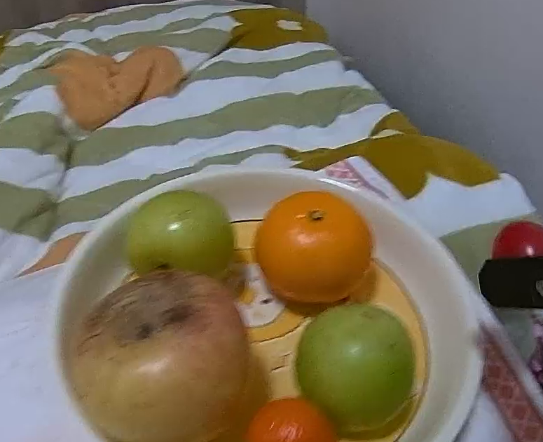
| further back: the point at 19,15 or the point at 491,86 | the point at 19,15 |
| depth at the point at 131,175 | 66.4 centimetres |
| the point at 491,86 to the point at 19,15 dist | 108.7 centimetres |
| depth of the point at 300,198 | 25.8 centimetres |
